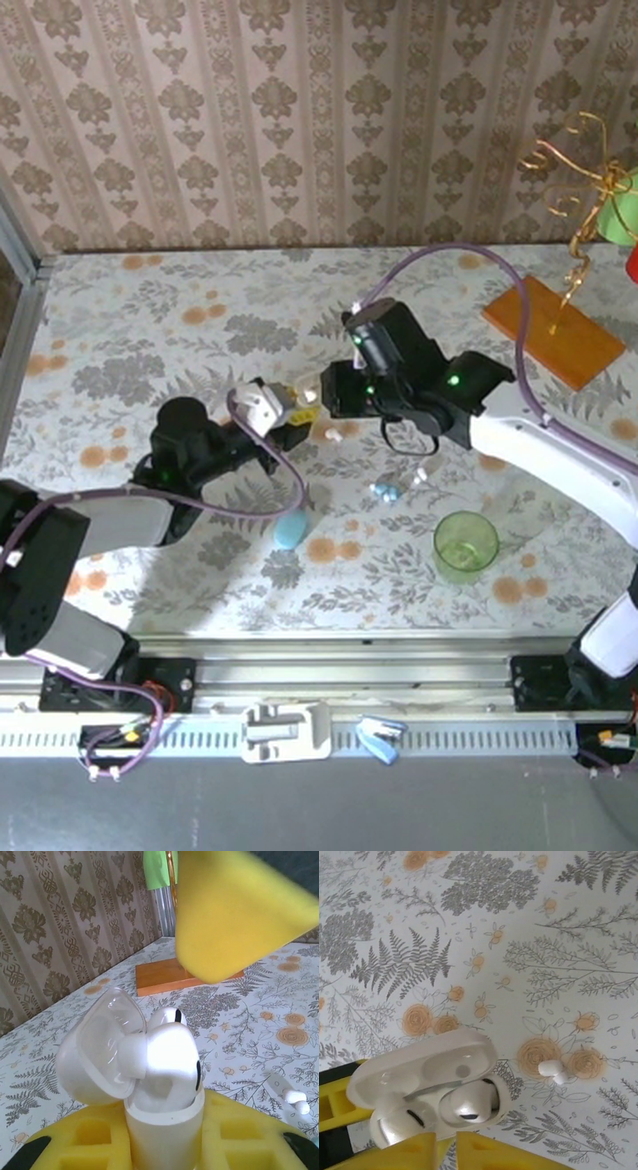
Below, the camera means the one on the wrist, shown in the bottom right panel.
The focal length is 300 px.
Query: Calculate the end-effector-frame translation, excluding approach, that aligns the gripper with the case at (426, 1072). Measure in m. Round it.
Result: The move is 0.01 metres to the left and 0.01 metres up.
